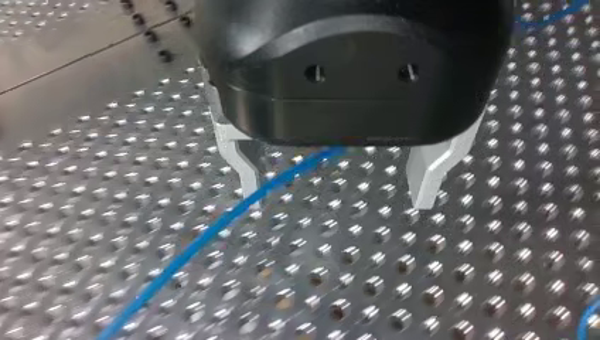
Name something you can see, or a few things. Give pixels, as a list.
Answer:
- thin blue cable (212, 230)

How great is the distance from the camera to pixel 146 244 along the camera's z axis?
239 mm

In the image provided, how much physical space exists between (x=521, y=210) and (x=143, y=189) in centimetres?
21.6

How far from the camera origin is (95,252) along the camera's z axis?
0.779 ft

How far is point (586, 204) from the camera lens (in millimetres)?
231

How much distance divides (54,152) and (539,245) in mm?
296

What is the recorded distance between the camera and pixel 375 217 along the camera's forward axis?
0.236 meters

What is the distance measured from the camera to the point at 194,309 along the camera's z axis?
0.214 meters

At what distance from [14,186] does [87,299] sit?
10.3cm

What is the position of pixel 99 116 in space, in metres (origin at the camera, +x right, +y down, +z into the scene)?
(-0.142, -0.046, 0.300)

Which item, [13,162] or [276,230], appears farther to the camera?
[13,162]

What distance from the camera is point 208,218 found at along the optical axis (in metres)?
0.244

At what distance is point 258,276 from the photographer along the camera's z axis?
22.1 cm

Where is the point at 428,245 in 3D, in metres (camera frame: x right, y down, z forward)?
(0.064, 0.032, 0.224)

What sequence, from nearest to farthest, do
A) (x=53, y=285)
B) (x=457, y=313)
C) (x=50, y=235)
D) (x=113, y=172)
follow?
(x=457, y=313)
(x=53, y=285)
(x=50, y=235)
(x=113, y=172)

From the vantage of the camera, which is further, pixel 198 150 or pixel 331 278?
pixel 198 150

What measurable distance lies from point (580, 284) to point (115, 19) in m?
0.384

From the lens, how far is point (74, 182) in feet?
0.880
